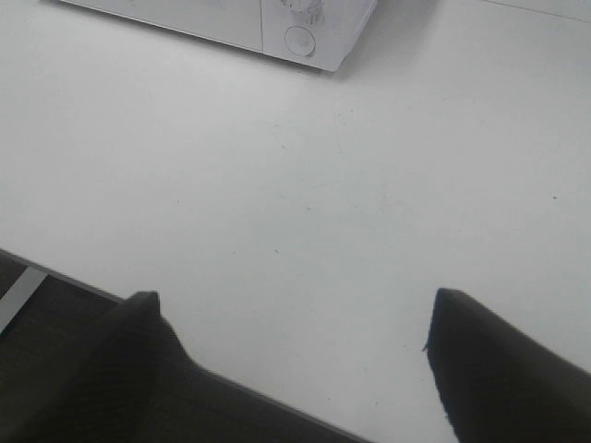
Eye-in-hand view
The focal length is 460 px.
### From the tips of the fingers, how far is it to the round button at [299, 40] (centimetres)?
About 44.2 cm.

